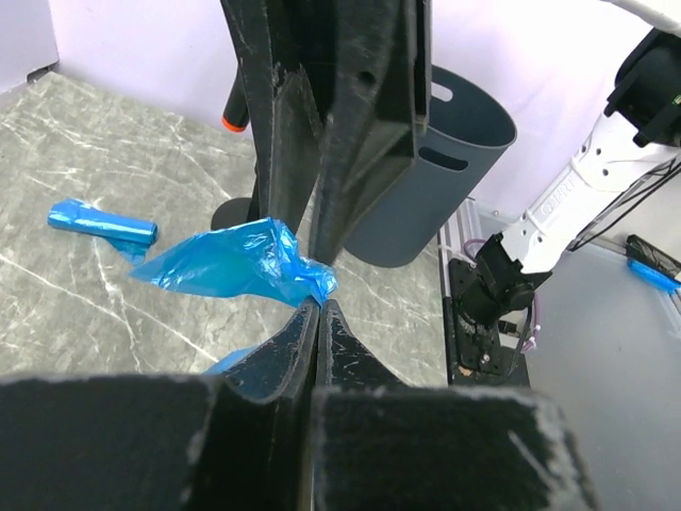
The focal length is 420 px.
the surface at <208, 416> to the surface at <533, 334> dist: 27.2 in
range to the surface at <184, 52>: 27.1 in
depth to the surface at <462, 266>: 27.1 in
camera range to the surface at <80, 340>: 17.0 in
